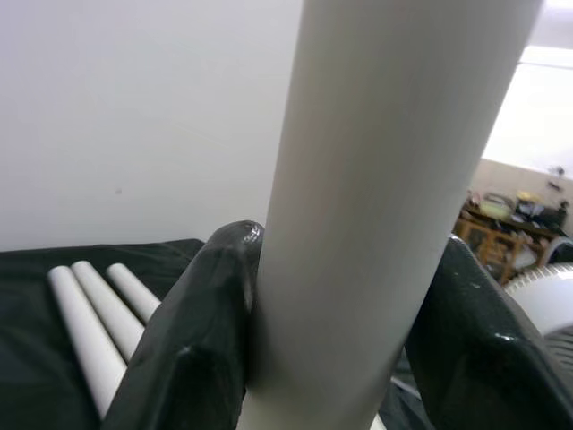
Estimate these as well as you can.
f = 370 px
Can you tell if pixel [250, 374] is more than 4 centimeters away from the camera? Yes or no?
Yes.
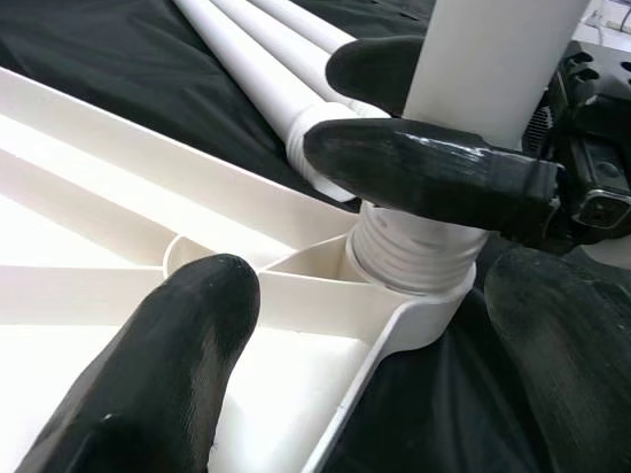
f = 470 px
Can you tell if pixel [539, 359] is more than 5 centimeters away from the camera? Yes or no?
Yes.
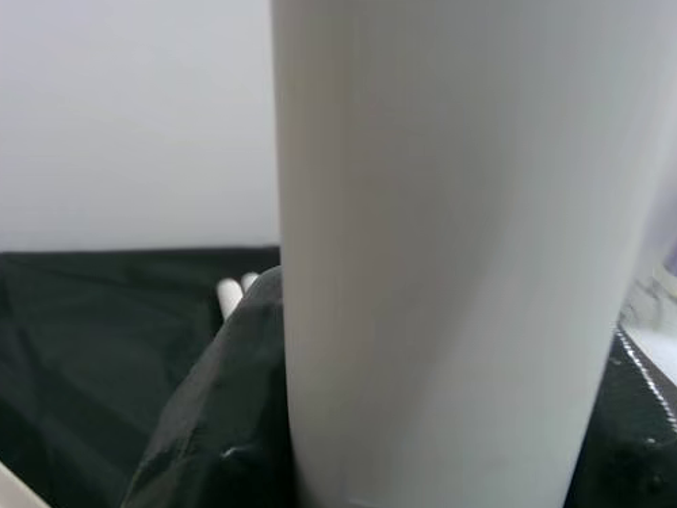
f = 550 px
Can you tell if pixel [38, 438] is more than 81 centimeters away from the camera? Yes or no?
No.
